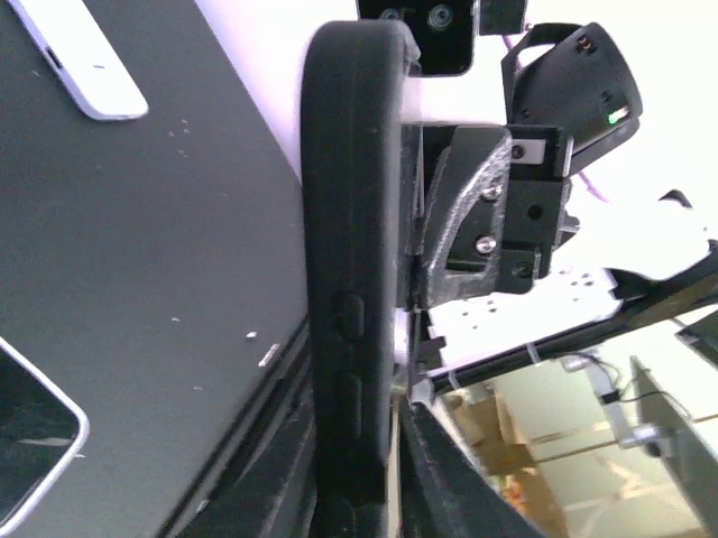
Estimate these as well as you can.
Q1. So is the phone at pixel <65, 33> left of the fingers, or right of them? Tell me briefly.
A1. Left, no doubt.

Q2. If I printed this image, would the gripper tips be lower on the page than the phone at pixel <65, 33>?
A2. Yes.

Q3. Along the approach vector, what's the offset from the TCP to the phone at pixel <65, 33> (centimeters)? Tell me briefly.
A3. 35.2 centimetres in the pointing direction.

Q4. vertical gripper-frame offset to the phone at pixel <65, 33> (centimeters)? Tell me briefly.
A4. Target offset 9.5 centimetres up.

